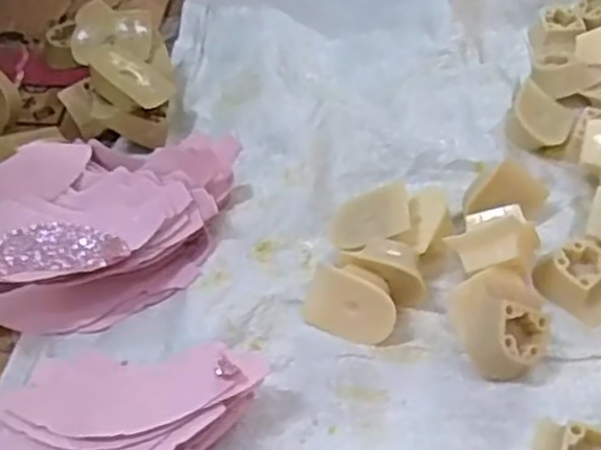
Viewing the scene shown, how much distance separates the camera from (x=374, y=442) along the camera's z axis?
0.395m

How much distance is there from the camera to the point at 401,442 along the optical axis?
0.395 metres

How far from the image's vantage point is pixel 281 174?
0.501m

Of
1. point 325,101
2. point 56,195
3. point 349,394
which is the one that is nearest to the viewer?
point 349,394

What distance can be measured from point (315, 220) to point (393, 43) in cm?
18.2

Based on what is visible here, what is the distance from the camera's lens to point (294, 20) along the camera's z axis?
631 mm

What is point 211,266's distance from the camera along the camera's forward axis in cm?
46.1

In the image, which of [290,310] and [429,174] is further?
[429,174]

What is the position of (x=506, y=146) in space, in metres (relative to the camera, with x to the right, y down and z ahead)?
(0.134, -0.051, 0.512)

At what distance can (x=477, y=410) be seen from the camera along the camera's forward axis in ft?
1.325

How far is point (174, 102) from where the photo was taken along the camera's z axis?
1.860ft

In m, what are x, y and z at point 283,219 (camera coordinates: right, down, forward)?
(-0.010, -0.003, 0.482)

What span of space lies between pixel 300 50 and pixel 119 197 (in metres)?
0.215

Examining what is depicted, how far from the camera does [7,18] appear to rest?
0.651 m

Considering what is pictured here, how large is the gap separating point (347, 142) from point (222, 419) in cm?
21.4

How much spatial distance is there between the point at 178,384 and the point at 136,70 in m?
0.237

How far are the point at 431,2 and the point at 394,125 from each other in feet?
0.435

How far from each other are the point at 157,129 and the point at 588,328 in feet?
0.975

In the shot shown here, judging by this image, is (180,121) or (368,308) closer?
(368,308)

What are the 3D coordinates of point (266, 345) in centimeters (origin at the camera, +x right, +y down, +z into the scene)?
(-1.9, 6.6, 43.5)

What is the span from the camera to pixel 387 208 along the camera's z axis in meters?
0.451

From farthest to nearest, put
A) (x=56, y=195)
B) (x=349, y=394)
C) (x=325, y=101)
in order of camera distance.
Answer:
(x=325, y=101) > (x=56, y=195) > (x=349, y=394)

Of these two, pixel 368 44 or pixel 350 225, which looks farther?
pixel 368 44
